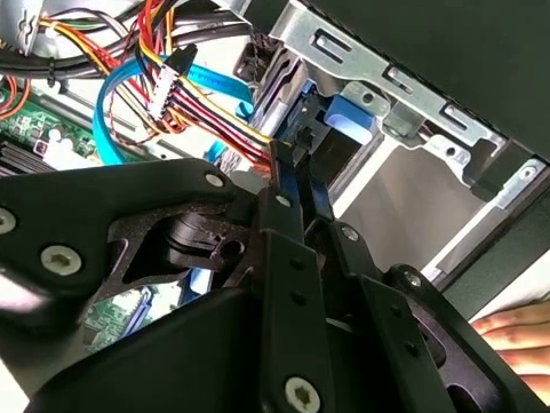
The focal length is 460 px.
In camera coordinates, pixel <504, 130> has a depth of 14.0 cm.
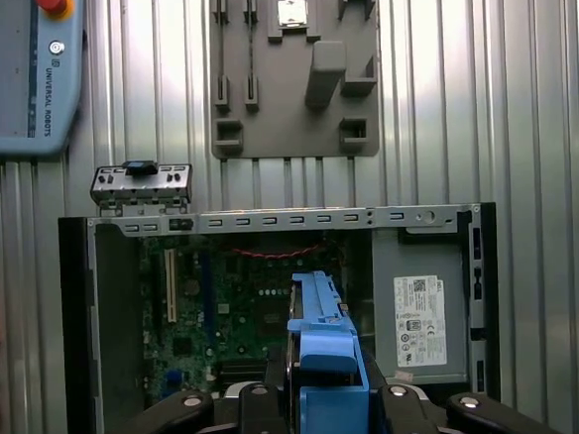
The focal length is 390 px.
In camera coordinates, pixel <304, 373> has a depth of 11.8 cm.
